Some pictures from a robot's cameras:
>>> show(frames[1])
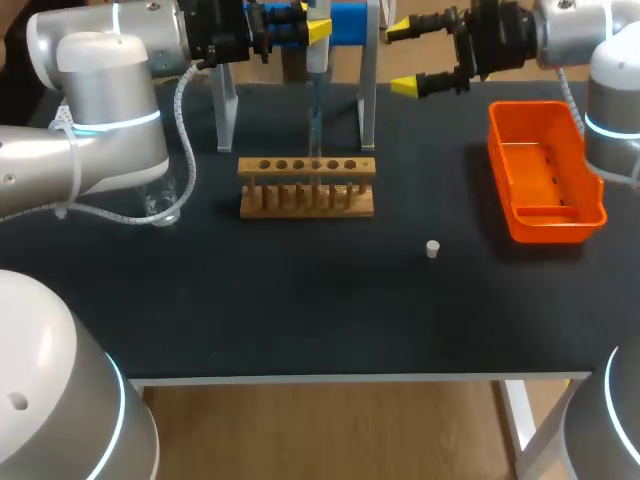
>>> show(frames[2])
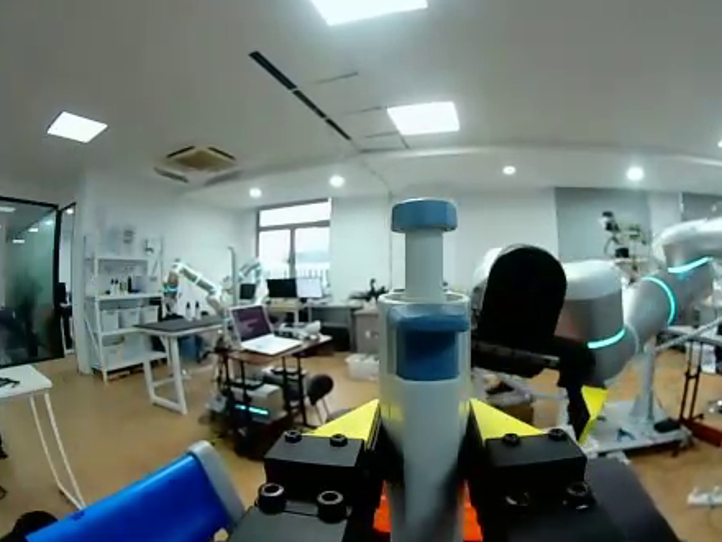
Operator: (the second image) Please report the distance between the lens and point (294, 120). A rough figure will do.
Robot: 10 ft.
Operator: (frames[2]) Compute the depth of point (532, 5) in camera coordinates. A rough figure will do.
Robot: It's roughly 4 ft from the lens.
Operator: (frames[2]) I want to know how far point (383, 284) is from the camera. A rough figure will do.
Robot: Approximately 18 ft.
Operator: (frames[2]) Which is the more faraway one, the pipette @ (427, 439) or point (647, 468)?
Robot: It's point (647, 468).
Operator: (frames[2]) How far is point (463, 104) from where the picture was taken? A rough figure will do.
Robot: 9 ft from the camera.
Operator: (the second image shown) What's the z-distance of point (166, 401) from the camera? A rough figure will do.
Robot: Approximately 9 ft.
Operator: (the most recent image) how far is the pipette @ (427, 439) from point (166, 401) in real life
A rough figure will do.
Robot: About 11 ft.
